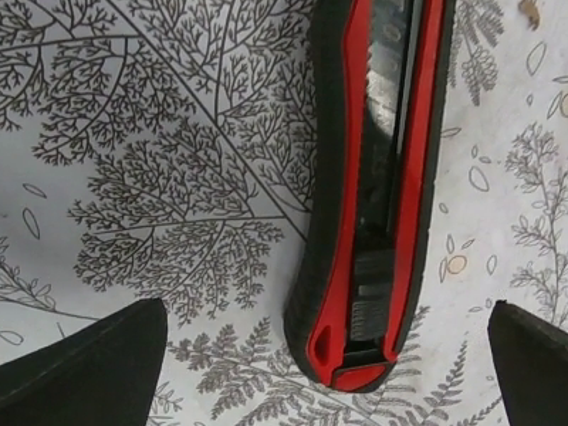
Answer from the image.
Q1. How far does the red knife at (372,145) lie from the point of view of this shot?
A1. 14.4 cm

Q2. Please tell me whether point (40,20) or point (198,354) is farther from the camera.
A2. point (198,354)

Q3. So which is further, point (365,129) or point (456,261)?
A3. point (456,261)

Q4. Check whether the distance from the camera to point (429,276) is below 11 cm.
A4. nope

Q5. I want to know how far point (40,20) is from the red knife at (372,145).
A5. 8.1 cm

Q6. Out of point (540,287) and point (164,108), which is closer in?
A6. point (164,108)

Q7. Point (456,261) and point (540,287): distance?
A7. 4.2 cm

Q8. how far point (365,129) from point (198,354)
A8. 9.3 cm

